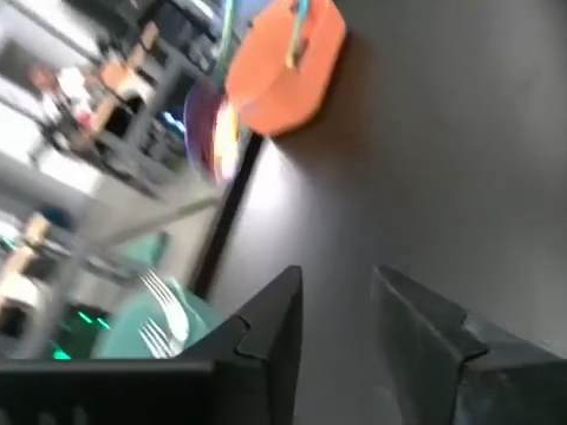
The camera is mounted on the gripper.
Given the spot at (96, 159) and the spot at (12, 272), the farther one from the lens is the spot at (96, 159).
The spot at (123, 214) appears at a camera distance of 420cm.
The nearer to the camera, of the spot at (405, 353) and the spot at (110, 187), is the spot at (405, 353).
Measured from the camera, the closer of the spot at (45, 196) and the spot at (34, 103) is the spot at (34, 103).
